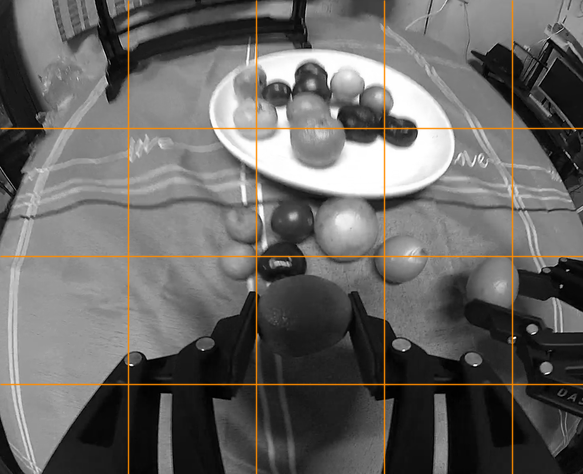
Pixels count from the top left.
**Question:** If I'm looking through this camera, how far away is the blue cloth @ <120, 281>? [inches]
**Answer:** 6.4 inches

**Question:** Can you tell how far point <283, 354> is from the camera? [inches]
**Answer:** 4.0 inches

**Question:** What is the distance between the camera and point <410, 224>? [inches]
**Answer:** 7.6 inches

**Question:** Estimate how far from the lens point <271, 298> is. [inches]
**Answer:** 4.0 inches

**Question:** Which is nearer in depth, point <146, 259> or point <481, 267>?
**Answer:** Point <481, 267>

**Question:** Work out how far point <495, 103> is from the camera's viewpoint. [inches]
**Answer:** 11.9 inches

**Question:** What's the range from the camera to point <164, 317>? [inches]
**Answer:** 6.1 inches

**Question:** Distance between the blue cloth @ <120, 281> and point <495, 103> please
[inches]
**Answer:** 24.3 inches

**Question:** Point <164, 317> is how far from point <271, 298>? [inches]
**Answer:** 4.0 inches

